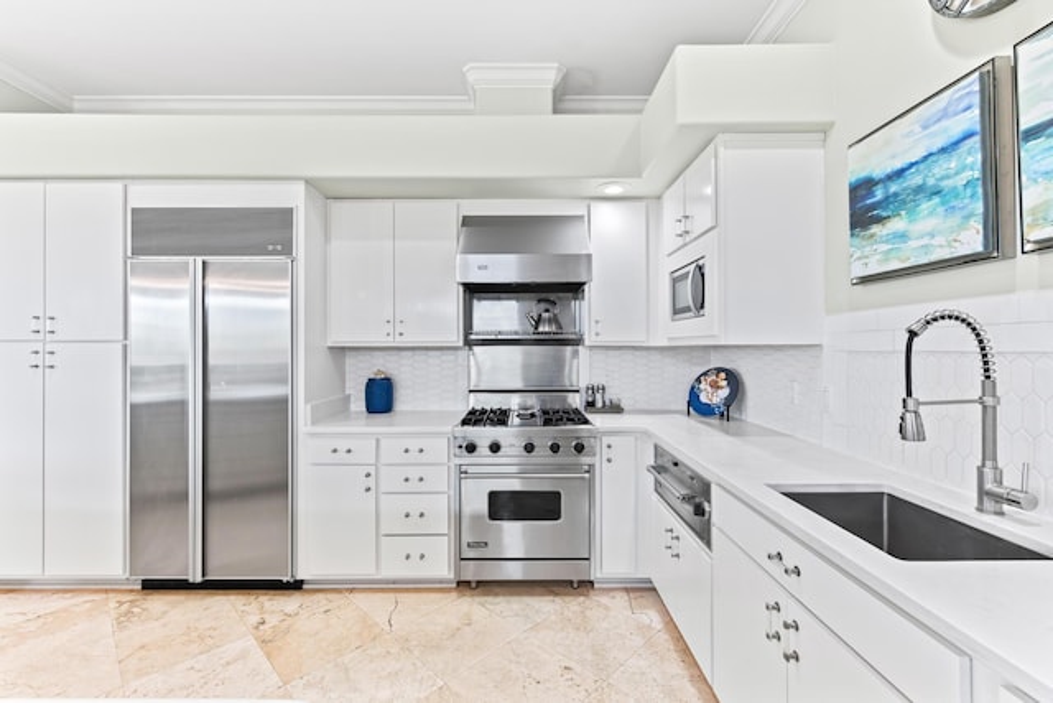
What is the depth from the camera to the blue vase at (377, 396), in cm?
363.9
